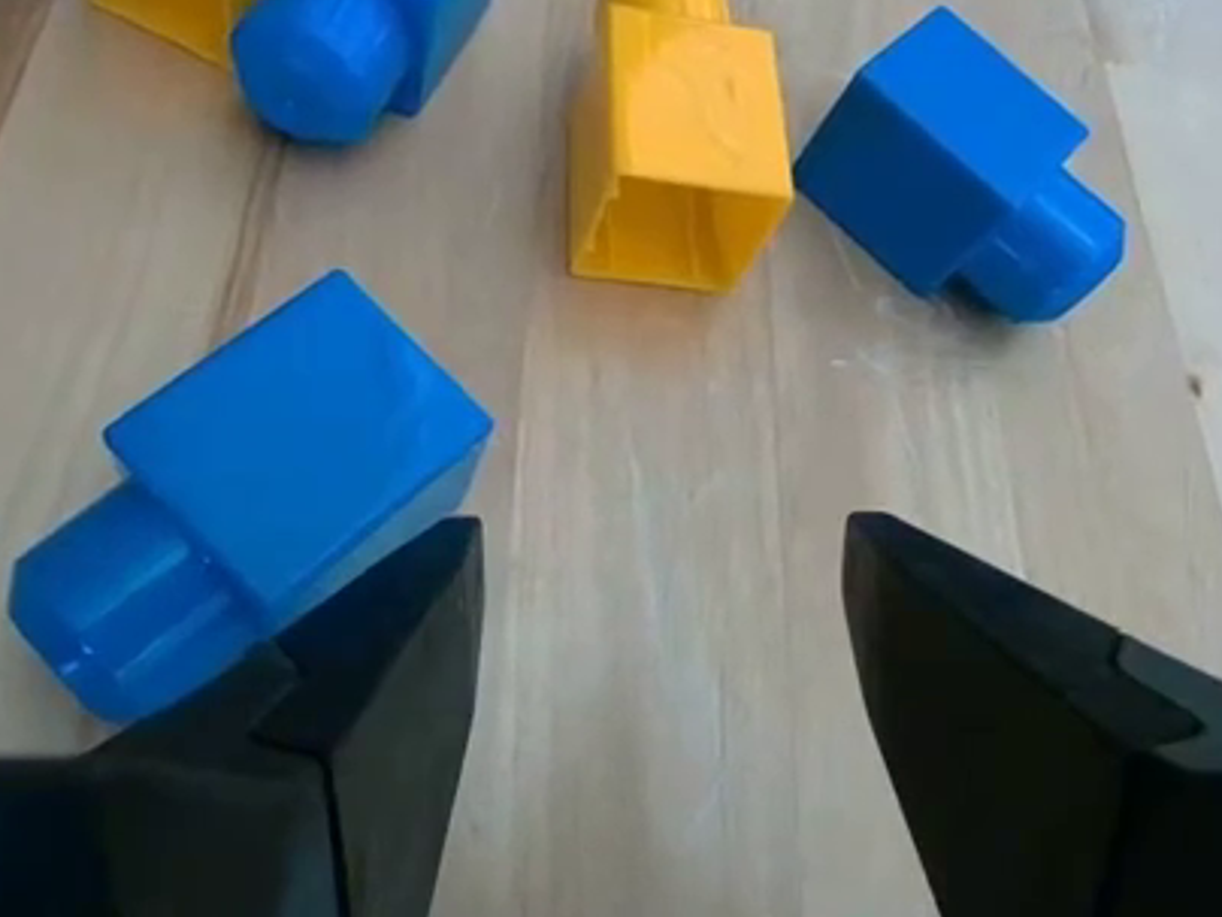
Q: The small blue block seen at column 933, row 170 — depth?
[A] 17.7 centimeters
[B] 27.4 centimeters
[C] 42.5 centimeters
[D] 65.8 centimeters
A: [A]
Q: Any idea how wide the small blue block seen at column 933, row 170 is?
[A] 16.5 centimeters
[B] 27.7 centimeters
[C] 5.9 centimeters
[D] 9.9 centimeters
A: [C]
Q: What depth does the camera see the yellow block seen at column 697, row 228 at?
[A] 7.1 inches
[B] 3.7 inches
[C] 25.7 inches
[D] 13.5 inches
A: [A]
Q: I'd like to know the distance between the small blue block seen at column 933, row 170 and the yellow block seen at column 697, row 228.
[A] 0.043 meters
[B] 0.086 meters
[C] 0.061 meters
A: [A]
